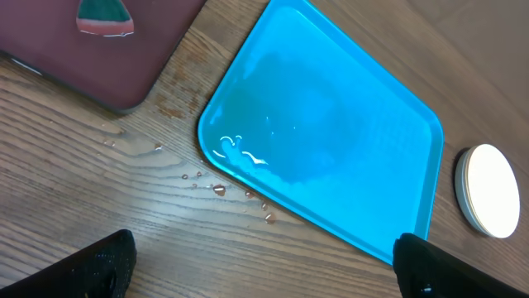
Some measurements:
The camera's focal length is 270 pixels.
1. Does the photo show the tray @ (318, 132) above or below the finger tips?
above
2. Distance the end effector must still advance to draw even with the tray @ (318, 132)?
~0.299 meters
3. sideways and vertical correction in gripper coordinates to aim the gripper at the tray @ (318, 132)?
right: 0.079 meters and down: 0.080 meters
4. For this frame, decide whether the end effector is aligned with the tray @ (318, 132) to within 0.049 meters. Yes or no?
no
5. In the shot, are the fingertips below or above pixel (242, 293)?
above
